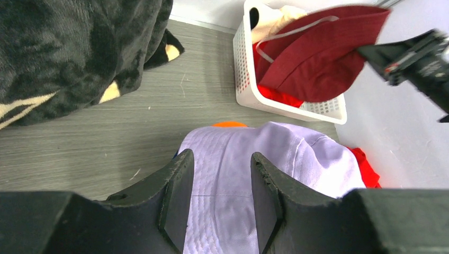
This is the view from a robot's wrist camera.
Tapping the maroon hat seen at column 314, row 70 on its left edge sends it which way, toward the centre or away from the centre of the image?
away from the centre
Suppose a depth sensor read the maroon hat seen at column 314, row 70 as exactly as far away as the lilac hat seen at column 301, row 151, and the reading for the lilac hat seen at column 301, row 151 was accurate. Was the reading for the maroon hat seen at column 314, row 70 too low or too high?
too low
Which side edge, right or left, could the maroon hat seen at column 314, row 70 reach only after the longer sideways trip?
left
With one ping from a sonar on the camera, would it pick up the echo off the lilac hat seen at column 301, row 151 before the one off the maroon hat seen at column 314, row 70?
yes
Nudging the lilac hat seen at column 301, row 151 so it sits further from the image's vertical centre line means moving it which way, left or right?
right
